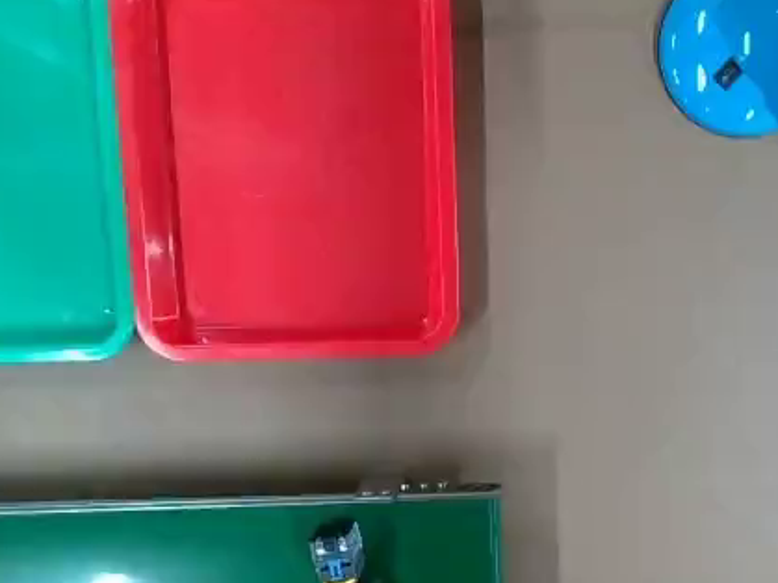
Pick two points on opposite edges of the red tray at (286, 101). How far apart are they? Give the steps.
Real span ≈ 25.9 cm
Edges: (123, 145), (452, 134)
Apparent span = √((452 − 123)² + (145 − 134)²) = 329 px
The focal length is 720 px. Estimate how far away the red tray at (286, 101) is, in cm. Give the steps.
Distance from the camera = focal length × real span / apparent span = 720 × 25.9 / 329 = 56.7 cm
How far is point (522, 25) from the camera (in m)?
0.57
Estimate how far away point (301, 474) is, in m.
0.62
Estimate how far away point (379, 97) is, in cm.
58.0
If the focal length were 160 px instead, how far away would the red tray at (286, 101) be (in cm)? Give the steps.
Distance from the camera = focal length × real span / apparent span = 160 × 25.9 / 329 = 12.6 cm
